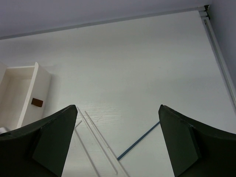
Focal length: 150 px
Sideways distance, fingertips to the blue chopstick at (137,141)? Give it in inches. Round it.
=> 2 inches to the right
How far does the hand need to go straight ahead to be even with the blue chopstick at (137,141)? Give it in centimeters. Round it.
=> approx. 7 centimeters
